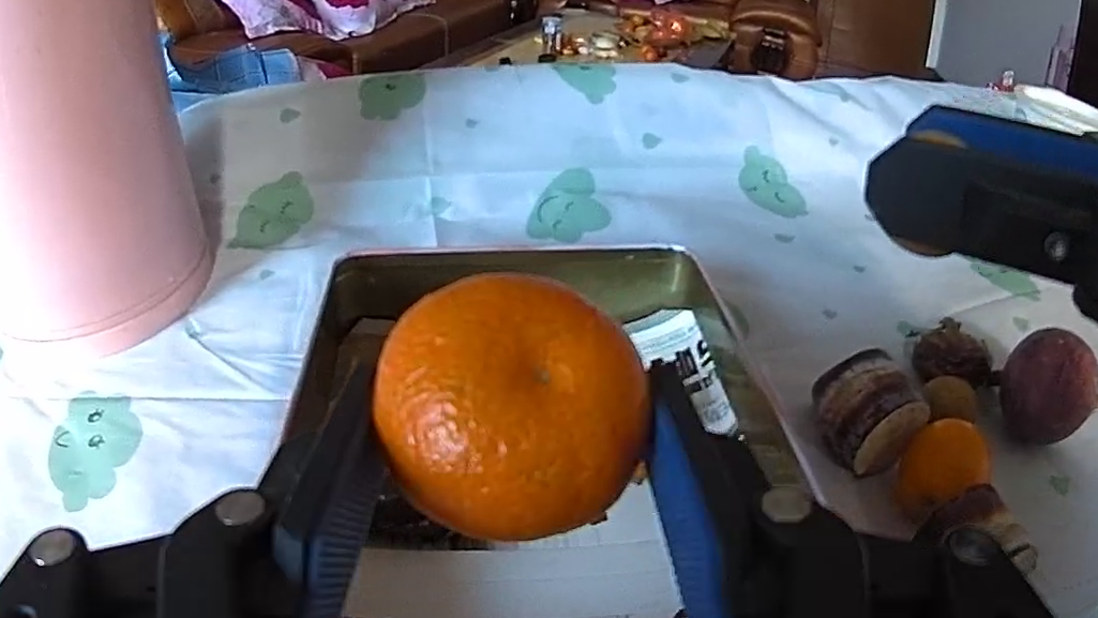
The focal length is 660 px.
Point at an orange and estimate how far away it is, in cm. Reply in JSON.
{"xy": [511, 400], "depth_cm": 9.4}
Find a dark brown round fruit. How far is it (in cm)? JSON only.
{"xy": [946, 351], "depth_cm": 23.9}
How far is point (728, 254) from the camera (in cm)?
35.2
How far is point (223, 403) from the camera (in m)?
0.241
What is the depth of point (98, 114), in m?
0.239
